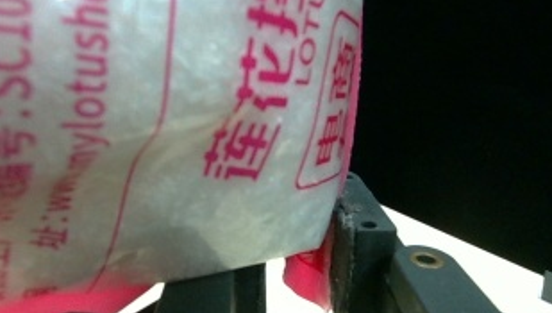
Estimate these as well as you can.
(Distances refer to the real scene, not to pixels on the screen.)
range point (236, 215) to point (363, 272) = 3.0 centimeters
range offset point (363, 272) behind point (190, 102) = 2.6 centimeters
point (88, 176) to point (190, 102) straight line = 1.6 centimeters
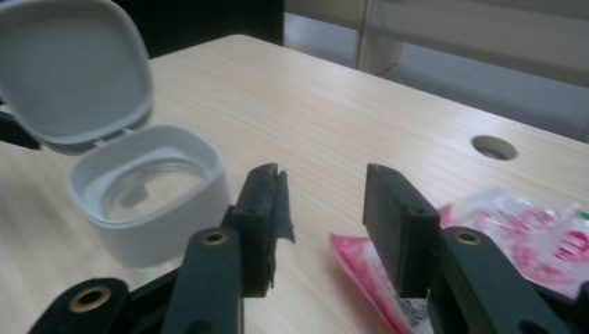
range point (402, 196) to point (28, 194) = 35.5 centimeters
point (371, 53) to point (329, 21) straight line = 29.4 centimeters
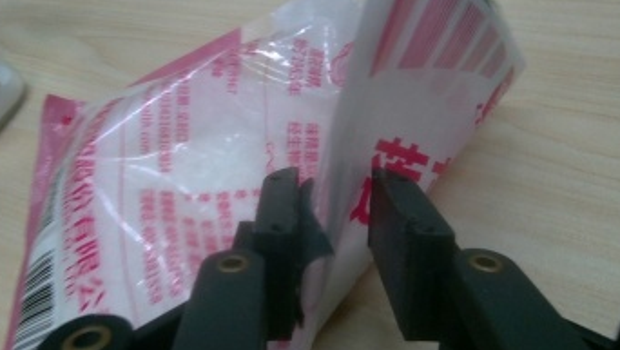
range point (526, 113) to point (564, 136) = 1.7 centimeters
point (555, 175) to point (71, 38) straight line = 26.8 centimeters
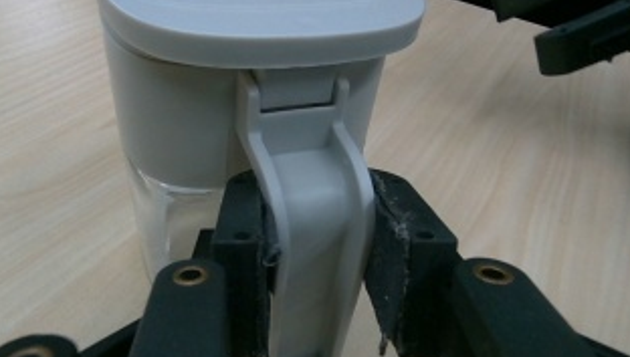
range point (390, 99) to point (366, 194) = 21.7 centimeters
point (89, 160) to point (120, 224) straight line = 4.6 centimeters
